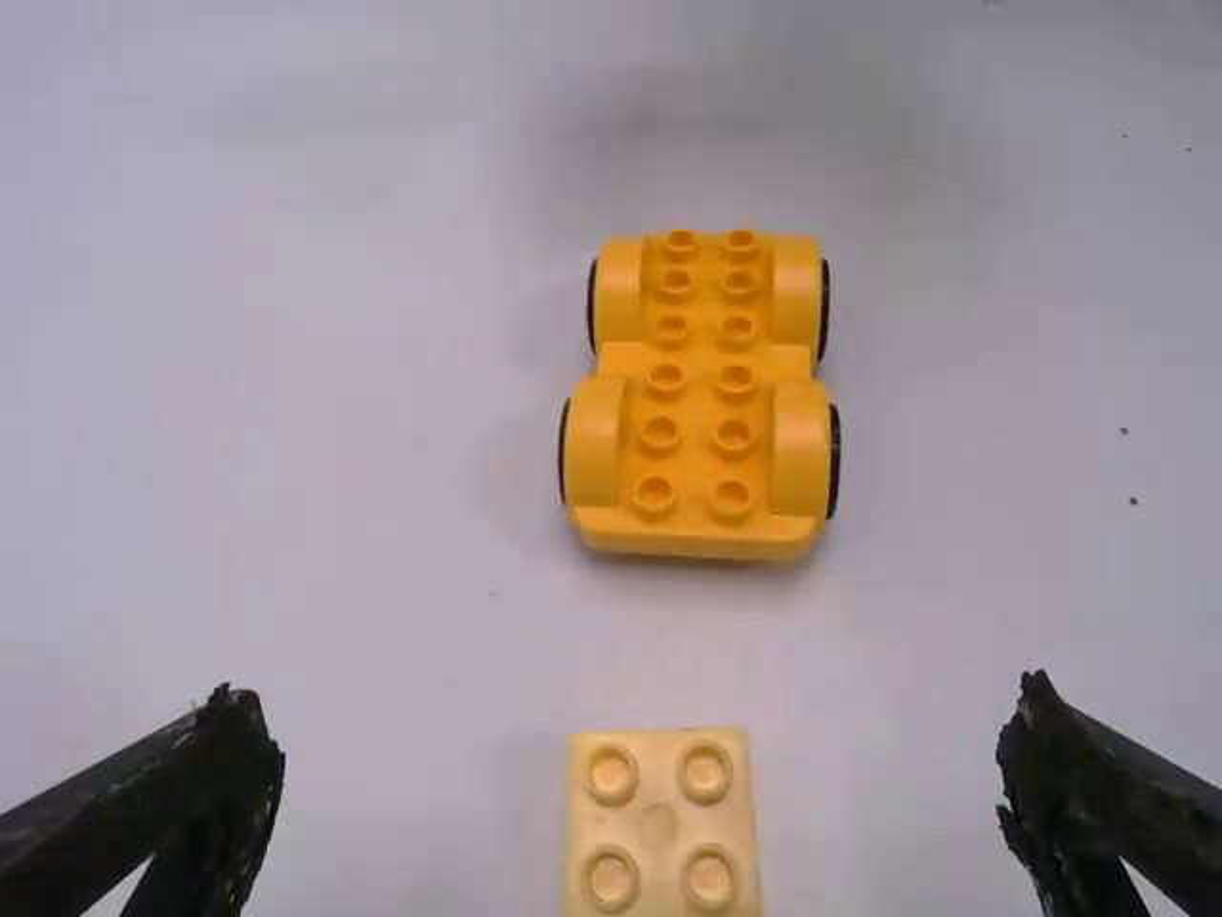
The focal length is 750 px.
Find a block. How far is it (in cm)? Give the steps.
Position in the image: (661, 828)
Edge pixels: (566, 822), (755, 822)
Span in pixels = 755 − 566 = 189 px
Real span ≈ 3.1 cm
Distance = focal length × real span ÷ span in pixels = 750 × 3.1 ÷ 189 = 12.3 cm
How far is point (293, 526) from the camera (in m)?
0.187
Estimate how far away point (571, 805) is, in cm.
12.4
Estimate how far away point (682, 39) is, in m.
0.303
